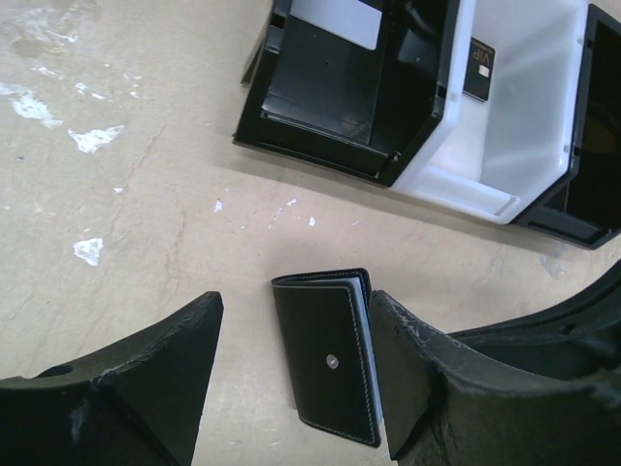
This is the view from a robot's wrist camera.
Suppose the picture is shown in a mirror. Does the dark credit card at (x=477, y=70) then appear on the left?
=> yes
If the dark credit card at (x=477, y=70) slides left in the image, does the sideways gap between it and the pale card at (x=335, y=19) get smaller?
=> yes
